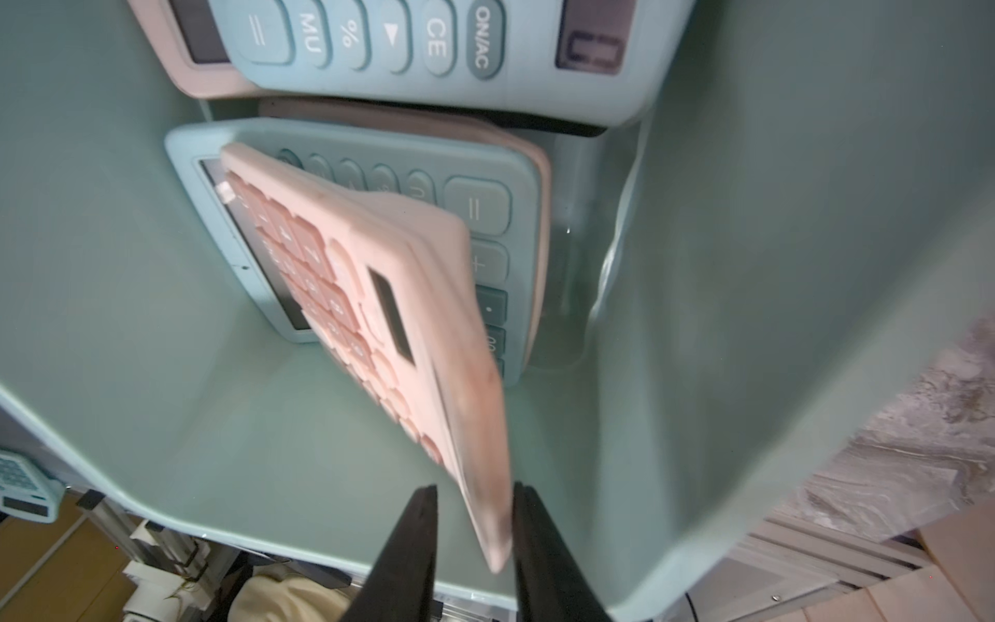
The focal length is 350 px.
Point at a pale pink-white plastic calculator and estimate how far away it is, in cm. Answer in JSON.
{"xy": [371, 253], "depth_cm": 8.1}
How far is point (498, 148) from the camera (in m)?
0.105
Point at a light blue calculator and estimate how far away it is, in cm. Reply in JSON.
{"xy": [561, 59], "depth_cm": 9.0}
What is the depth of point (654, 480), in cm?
10.2
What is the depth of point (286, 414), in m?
0.176
